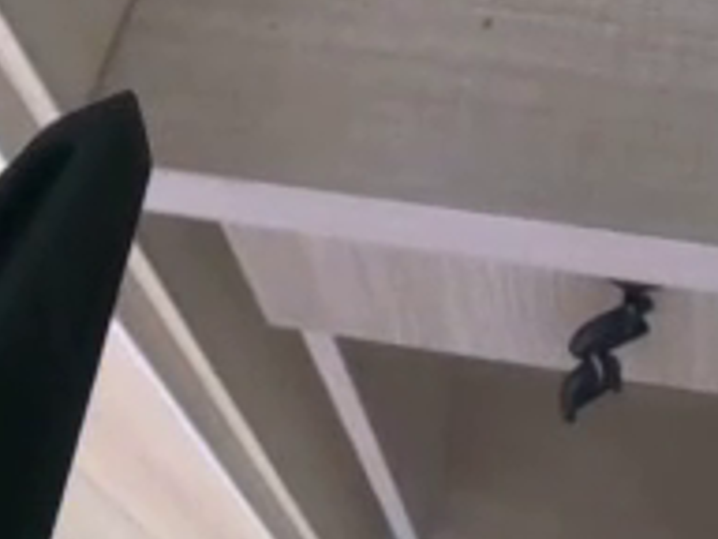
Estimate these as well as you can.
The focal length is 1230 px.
> What distance is the spot at (645,114) from the camera at?
a. 35.7 cm b. 17.8 cm
a.
> Which one is deeper in the image, the spot at (16,20) or the spot at (207,510)?
a. the spot at (207,510) b. the spot at (16,20)
a.
> Can you measure the spot at (600,495) to the spot at (289,226)?
a. 104.8 cm b. 55.9 cm c. 29.8 cm
b.
> So how far away from us is the spot at (289,226) in this picture?
a. 18.0 cm b. 82.2 cm c. 38.5 cm
c.
> Find the depth of the spot at (491,140).
a. 73.9 cm b. 17.6 cm c. 151.5 cm d. 36.0 cm
d.
> Which one is deeper in the image, the spot at (600,495) or the spot at (450,293)?
a. the spot at (450,293) b. the spot at (600,495)
b.
> Using depth, how far is the spot at (16,20) from the spot at (207,510)?
a. 38.8 cm b. 79.0 cm
a.
